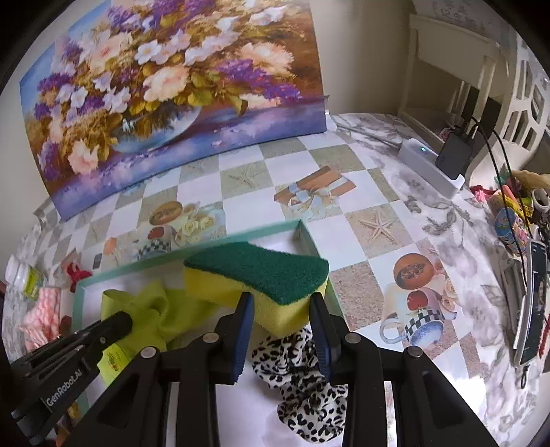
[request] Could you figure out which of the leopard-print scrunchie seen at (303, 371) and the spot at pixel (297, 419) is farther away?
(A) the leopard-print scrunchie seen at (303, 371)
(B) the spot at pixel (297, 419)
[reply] A
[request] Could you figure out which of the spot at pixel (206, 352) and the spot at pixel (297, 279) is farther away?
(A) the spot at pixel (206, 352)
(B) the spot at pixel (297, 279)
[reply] B
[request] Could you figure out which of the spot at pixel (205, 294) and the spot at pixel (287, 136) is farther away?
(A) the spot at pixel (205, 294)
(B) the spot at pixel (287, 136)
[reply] B
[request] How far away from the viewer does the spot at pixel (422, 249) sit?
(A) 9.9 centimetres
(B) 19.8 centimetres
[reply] B
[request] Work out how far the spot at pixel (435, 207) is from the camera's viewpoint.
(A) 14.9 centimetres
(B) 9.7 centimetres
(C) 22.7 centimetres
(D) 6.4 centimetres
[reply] C
